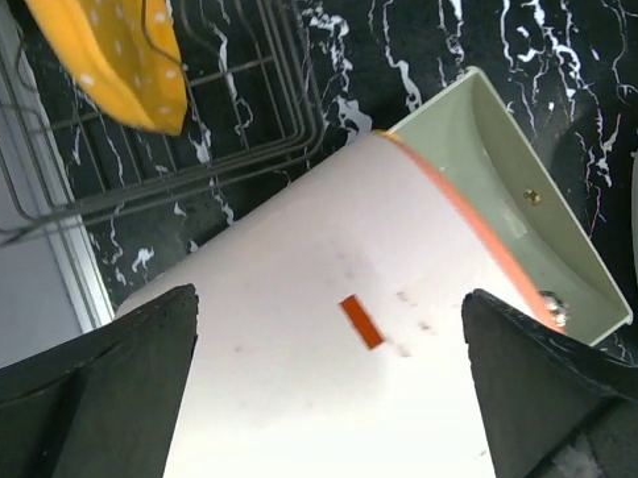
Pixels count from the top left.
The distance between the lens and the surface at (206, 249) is 25.6 centimeters.
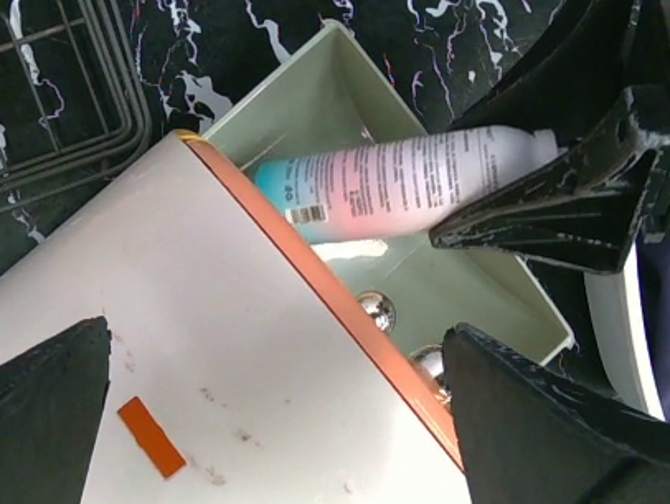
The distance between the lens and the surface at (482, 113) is 30.2 centimeters.
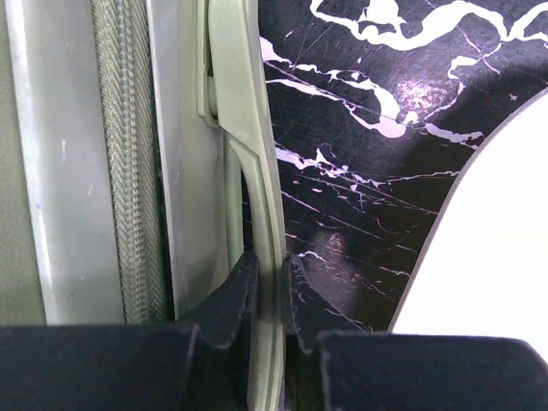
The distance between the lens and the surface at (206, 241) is 14.4 centimeters.
